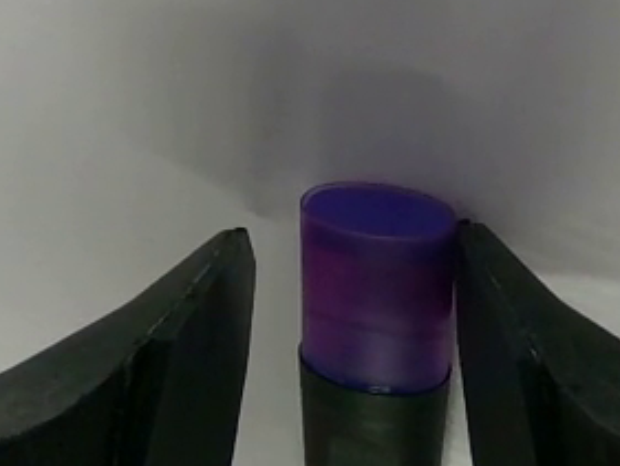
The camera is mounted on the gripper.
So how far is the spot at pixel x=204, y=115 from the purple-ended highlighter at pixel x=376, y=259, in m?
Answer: 0.041 metres.
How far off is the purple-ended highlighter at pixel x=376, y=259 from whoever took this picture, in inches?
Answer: 5.4 inches.
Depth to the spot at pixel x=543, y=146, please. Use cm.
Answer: 13.5 centimetres.
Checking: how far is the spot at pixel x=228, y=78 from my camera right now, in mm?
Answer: 147 millimetres.
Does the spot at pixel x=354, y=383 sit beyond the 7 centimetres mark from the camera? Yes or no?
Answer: Yes.
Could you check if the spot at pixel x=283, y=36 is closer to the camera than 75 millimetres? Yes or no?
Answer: No.
